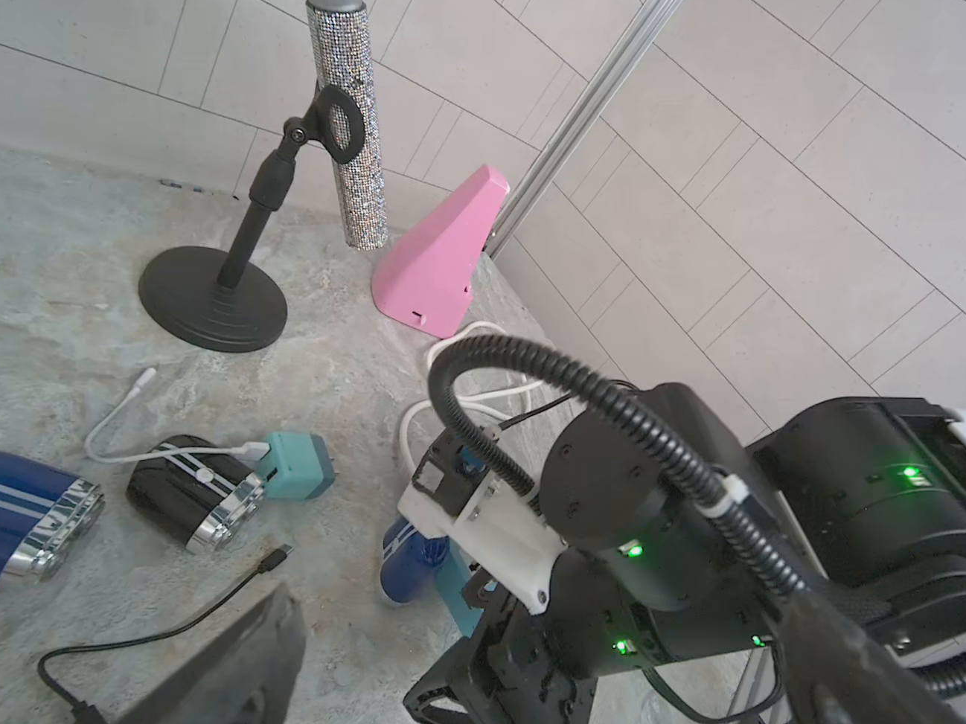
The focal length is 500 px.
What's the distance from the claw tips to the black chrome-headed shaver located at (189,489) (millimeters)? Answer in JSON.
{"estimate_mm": 320}
